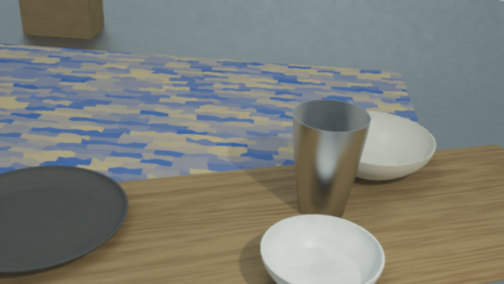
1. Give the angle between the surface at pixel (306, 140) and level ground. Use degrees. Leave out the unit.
85
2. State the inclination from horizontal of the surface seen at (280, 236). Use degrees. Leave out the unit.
61
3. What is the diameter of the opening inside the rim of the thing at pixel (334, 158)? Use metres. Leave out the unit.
0.08
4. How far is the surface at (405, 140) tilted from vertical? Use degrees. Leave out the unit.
44
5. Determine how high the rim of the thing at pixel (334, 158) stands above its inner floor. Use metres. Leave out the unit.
0.12
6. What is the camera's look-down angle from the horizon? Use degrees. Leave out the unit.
27
